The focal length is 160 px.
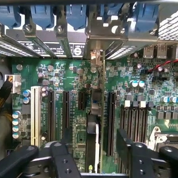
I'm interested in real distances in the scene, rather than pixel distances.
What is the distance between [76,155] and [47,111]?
75 mm

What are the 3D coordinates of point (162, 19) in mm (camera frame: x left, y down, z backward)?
(-54, -52, -117)

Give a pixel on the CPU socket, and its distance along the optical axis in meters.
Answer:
[175,138], 0.227 meters

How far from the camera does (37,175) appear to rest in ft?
0.290

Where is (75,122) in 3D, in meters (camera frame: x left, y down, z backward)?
(0.019, 0.047, -0.216)

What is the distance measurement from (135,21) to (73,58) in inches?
4.86

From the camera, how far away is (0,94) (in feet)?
0.477

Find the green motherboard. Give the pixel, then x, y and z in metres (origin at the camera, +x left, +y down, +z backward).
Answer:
[71, 78], at (0.025, -0.014, -0.212)

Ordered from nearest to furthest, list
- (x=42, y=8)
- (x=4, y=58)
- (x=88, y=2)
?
(x=88, y=2)
(x=42, y=8)
(x=4, y=58)

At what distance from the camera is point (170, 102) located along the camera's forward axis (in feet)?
0.734

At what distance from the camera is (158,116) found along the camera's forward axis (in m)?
0.218

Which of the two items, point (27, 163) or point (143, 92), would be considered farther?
point (143, 92)

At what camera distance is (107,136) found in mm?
218

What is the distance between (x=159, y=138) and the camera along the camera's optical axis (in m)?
0.219

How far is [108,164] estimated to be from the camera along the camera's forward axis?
0.222m

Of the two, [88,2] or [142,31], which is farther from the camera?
[142,31]

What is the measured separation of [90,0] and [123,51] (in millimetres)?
87

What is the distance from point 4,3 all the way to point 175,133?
0.249m

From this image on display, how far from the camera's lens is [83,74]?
0.213m

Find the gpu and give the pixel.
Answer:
(92, 140)
